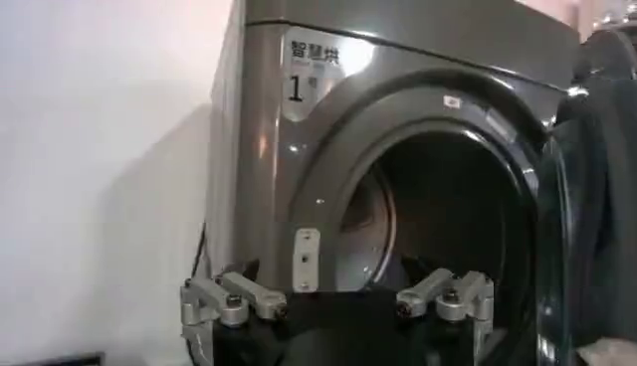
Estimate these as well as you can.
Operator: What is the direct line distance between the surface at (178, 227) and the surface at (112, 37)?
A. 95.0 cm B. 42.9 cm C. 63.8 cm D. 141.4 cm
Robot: C
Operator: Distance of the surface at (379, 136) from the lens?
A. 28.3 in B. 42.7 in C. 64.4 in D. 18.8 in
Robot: D
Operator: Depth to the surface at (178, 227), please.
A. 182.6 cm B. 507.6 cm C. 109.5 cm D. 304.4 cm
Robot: C
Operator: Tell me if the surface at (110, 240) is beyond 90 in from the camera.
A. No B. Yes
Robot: A
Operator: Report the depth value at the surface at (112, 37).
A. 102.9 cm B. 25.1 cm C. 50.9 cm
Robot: A
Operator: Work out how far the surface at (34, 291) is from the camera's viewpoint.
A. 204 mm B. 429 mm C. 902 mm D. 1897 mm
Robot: C
